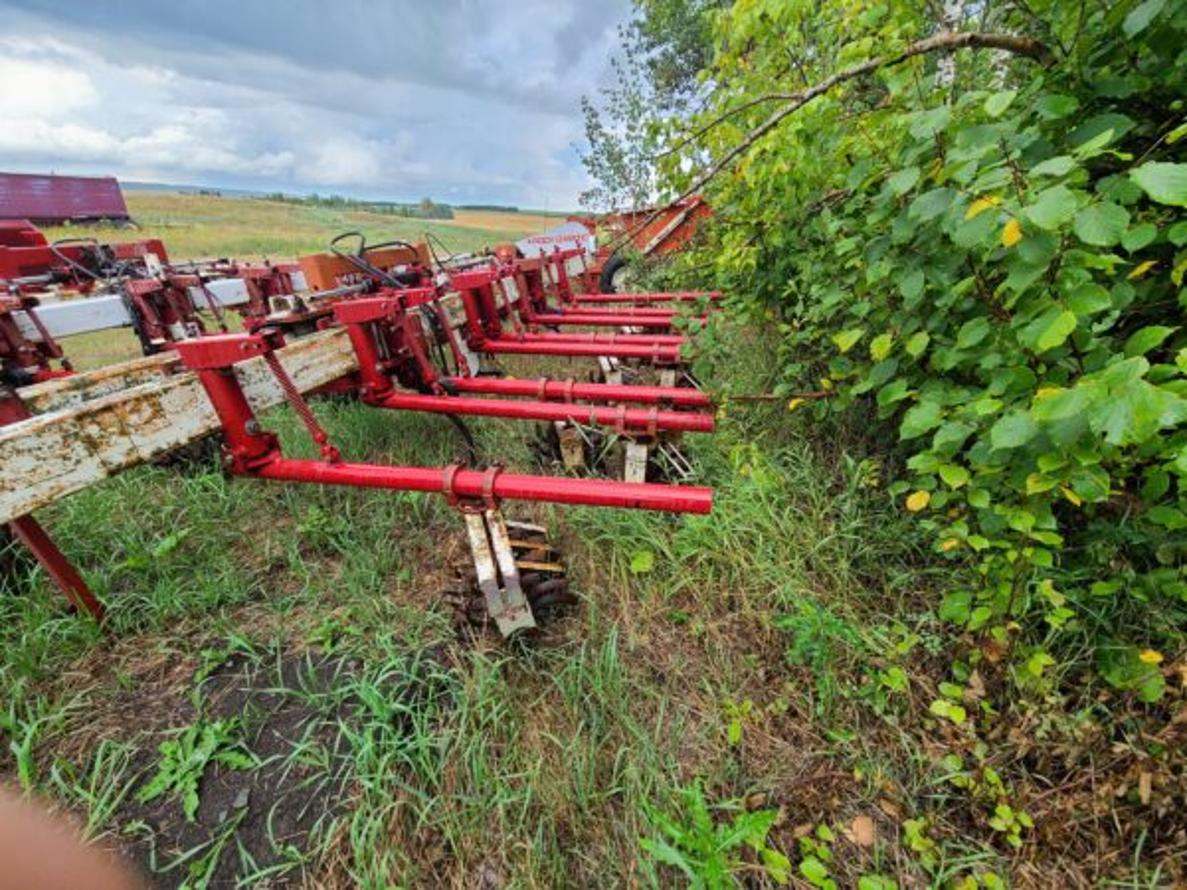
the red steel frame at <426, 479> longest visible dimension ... 1.4 metres
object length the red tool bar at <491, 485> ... 1.1 metres
